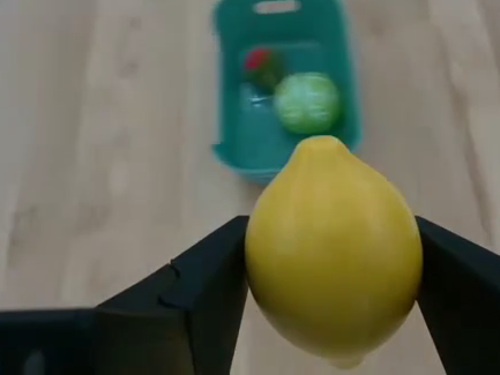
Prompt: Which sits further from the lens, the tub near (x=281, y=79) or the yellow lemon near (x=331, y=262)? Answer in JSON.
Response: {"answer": "tub"}

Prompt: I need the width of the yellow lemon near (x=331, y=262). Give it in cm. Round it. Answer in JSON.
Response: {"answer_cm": 5}

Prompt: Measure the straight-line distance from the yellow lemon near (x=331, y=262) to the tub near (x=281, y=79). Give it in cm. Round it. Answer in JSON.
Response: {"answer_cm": 26}

